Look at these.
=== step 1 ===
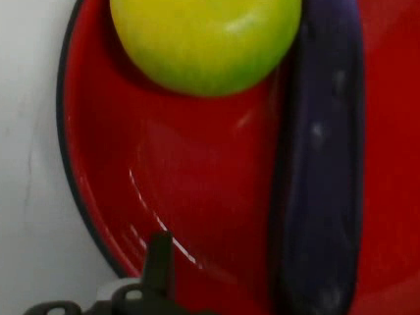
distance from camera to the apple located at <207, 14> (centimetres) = 23
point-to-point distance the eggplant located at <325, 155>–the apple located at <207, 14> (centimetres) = 7
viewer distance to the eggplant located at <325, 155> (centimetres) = 24
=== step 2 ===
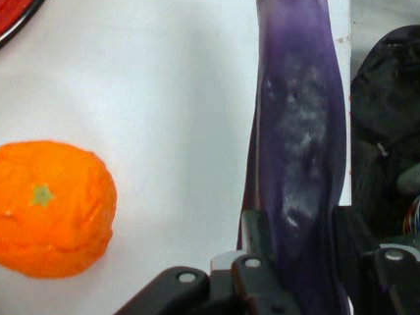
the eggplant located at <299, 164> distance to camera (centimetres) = 19
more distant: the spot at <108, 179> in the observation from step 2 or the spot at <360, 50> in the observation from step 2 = spot at <360, 50> in the observation from step 2
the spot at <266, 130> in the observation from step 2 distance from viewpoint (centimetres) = 19
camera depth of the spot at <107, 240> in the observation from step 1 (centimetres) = 24
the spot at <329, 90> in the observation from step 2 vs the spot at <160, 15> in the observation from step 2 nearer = spot at <329, 90> in the observation from step 2
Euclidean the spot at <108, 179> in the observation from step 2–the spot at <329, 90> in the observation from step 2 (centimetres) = 10
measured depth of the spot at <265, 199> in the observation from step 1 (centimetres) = 27
